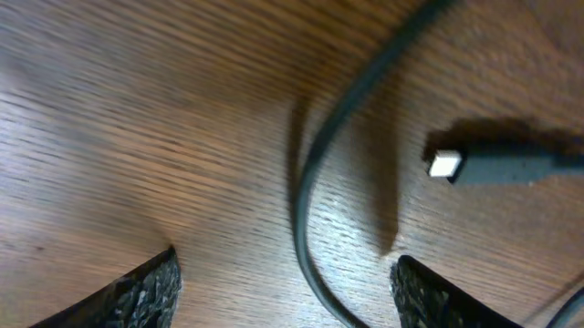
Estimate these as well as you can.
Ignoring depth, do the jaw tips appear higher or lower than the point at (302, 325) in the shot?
higher

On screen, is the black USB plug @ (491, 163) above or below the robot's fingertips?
above

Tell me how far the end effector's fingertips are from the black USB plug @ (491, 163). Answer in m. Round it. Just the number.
0.07

